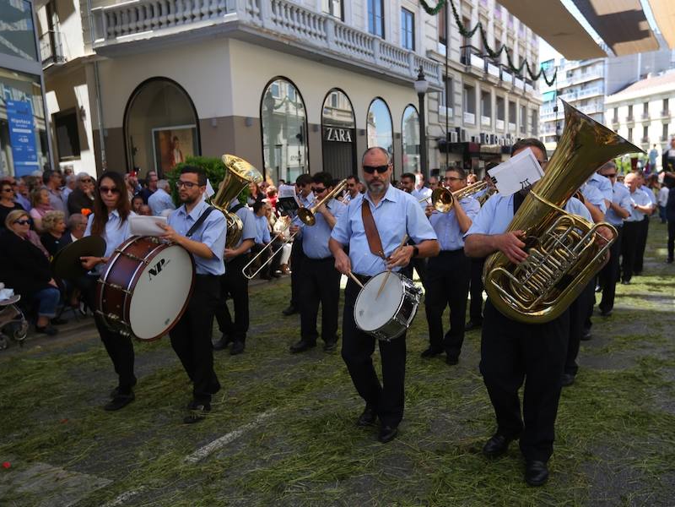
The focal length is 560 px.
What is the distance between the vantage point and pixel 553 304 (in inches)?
119

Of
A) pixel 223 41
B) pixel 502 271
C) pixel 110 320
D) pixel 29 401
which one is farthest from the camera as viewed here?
pixel 223 41

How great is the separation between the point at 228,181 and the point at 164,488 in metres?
3.23

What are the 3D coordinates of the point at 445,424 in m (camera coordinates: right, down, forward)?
(0.81, 1.28, 4.15)

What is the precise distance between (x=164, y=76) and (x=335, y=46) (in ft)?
16.8

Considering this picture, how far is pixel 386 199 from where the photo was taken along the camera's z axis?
3.95m

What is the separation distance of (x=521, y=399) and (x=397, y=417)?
1307 mm

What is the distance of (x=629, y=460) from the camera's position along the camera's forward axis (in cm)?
350

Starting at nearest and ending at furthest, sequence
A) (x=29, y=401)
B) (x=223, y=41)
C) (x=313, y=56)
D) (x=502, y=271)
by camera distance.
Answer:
(x=502, y=271)
(x=29, y=401)
(x=223, y=41)
(x=313, y=56)

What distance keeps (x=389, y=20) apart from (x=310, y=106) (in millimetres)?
6530

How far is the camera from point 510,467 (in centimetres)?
347

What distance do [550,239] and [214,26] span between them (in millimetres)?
12011

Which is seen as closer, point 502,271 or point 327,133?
point 502,271

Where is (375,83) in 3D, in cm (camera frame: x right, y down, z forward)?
(135, -608, 1996)

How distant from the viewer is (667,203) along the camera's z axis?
11.1m

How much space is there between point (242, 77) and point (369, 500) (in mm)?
12465

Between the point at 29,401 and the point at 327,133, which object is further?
the point at 327,133

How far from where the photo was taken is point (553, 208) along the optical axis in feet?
9.48

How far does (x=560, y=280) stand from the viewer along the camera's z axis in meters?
3.00

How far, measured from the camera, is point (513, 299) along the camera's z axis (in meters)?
3.08

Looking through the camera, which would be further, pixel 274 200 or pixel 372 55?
pixel 372 55

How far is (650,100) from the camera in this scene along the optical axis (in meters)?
70.2

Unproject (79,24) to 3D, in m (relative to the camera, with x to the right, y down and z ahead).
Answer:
(-7.23, -6.41, 15.89)
